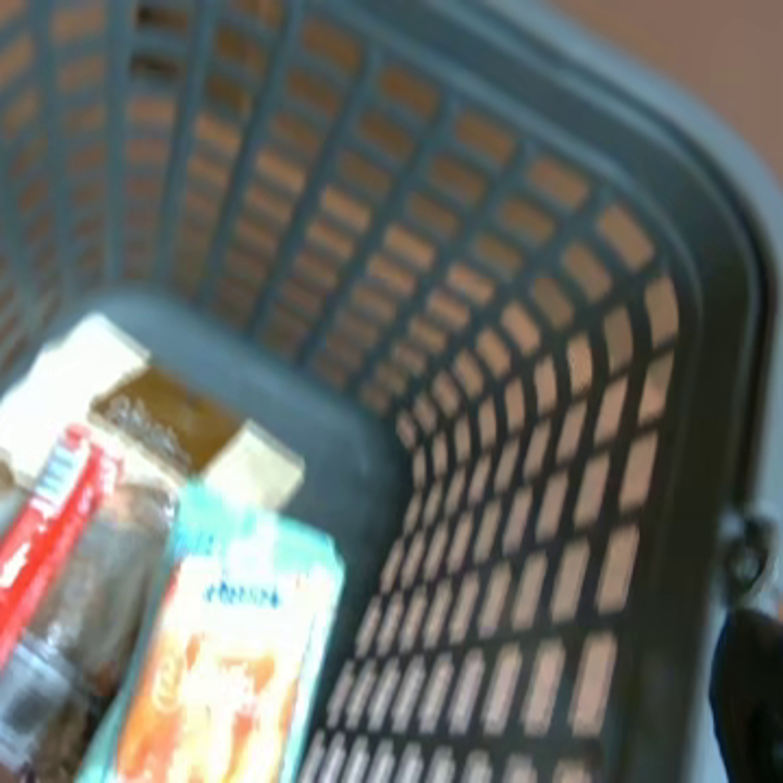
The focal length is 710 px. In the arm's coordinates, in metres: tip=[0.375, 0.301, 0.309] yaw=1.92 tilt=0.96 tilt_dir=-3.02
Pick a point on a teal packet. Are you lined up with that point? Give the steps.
Teal packet: pixel (203, 725)
Spot straight below the gripper: (175, 703)
Error right in the image ≈ 0.009 m
Error up in the image ≈ -0.007 m
Image right, in the arm's axes = (cos(yaw), sin(yaw)) = (cos(1.92), sin(1.92)) = (-0.342, 0.940)
Image up, in the arm's axes = (-sin(yaw), cos(yaw)) = (-0.940, -0.342)
Move = error right × image right + error up × image up = 0.009 × (-0.342, 0.940) + (-0.007) × (-0.940, -0.342) = (0.004, 0.011) m
Target = tip + move = (0.375, 0.301) + (0.004, 0.011) = (0.379, 0.312) m
Distance to move = √(0.004² + 0.011²) = 0.012 m
Lined up (within 0.02 m)? 0.012 < 0.02, so yes
